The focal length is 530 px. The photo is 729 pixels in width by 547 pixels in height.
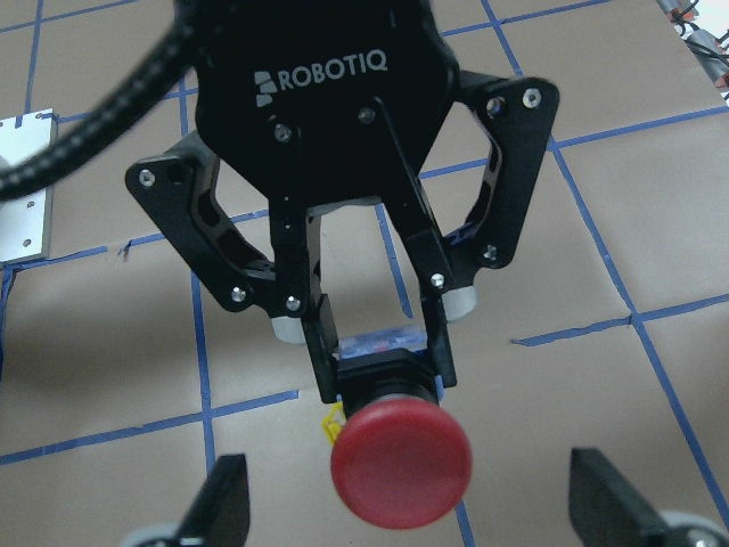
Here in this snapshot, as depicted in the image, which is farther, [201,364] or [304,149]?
[201,364]

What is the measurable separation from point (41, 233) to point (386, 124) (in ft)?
2.233

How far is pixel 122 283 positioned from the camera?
0.652m

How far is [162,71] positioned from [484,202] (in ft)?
0.349

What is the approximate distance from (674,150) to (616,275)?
0.198 meters

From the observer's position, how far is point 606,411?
21.10 inches

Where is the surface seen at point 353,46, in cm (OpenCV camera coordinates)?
(-0.4, -6.4, 14.9)

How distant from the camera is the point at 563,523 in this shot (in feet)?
1.629

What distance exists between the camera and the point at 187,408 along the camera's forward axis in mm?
577

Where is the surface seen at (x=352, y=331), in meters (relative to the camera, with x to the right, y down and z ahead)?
(-0.016, 0.065, 0.598)

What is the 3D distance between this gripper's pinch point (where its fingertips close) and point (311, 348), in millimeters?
55

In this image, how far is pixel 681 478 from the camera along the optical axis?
504 mm

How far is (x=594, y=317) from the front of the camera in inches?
22.82

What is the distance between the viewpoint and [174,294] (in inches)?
25.16

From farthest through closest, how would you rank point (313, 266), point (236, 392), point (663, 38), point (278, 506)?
point (663, 38) → point (236, 392) → point (278, 506) → point (313, 266)

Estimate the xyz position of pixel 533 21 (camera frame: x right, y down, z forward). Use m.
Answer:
(0.246, -0.373, 0.782)

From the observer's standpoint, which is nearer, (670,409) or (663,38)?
(670,409)

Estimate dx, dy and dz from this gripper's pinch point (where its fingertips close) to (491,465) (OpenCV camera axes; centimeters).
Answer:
(11.1, 13.2, 36.4)

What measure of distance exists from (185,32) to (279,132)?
1.60 inches

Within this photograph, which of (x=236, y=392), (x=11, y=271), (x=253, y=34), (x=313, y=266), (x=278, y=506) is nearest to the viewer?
(x=253, y=34)

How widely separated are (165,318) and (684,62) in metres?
0.761

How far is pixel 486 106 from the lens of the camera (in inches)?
6.25

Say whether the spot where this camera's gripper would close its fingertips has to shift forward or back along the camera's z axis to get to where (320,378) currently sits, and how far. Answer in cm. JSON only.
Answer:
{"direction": "forward", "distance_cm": 3.5}

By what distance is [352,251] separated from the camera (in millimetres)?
642

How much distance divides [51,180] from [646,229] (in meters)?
0.640

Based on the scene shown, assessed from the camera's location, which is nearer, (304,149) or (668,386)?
(304,149)

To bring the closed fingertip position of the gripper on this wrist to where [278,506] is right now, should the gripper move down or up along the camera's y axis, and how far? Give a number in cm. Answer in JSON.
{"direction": "down", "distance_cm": 17.4}
